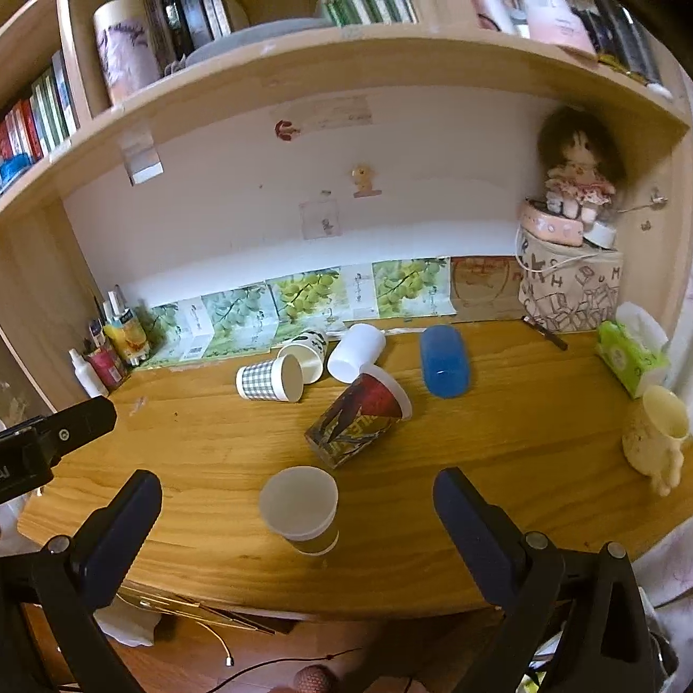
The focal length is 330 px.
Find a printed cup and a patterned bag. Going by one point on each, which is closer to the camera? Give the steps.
Printed cup: at (355, 419), depth: about 36.1 cm
Patterned bag: at (570, 290), depth: about 40.9 cm
Compare the depths: 36.1 < 40.9
Closer: printed cup
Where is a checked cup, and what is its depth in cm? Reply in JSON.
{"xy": [270, 378], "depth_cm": 46.2}
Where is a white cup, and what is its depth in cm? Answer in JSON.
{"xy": [300, 506], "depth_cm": 27.2}
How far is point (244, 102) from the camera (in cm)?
41.3
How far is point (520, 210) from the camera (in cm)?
46.4
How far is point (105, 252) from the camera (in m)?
0.624
